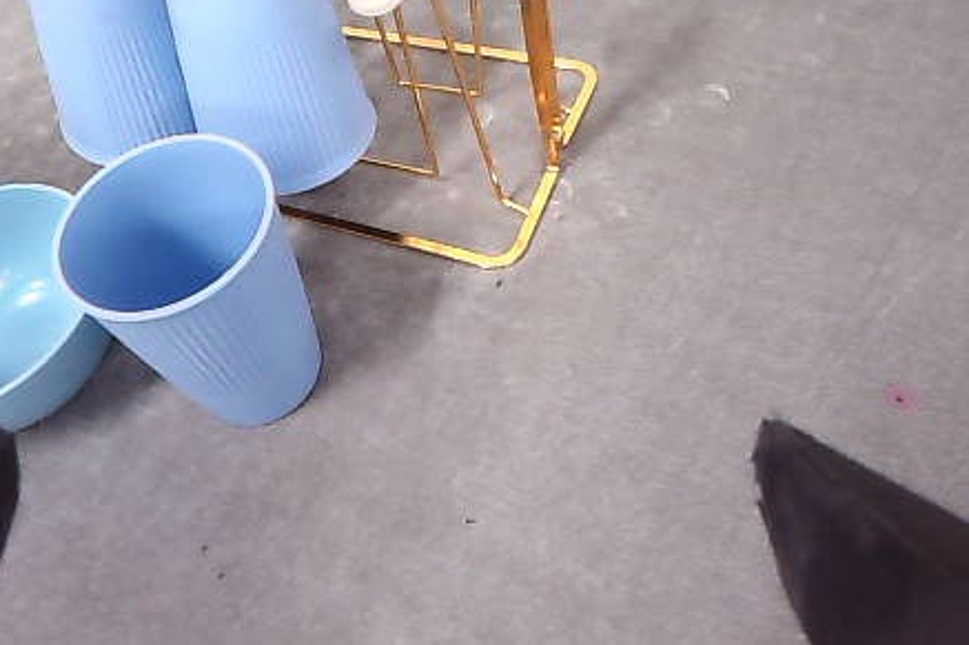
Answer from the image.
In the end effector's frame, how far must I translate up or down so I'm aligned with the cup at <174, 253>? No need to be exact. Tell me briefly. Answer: Move the gripper 8 cm down.
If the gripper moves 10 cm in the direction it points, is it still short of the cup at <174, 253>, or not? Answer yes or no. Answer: Yes.
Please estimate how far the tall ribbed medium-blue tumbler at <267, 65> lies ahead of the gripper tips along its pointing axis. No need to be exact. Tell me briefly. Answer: Close to 29 cm.
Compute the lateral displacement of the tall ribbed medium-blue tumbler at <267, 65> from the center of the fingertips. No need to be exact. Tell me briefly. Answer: Maybe 5 cm to the left.
